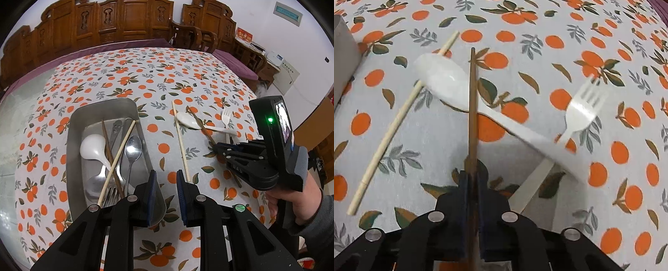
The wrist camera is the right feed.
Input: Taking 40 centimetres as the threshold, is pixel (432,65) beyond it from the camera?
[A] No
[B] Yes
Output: A
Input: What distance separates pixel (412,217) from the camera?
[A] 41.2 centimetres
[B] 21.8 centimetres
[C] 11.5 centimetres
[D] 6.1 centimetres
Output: C
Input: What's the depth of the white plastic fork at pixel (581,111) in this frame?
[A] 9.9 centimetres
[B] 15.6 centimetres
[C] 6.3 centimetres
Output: B
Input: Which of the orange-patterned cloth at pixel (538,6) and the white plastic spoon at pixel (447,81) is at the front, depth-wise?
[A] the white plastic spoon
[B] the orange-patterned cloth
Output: A
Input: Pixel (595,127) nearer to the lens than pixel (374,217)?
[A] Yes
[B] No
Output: B
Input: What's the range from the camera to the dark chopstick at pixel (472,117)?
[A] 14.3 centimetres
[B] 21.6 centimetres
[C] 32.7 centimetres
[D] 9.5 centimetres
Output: A
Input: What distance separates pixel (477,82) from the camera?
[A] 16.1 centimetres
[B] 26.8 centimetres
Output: A
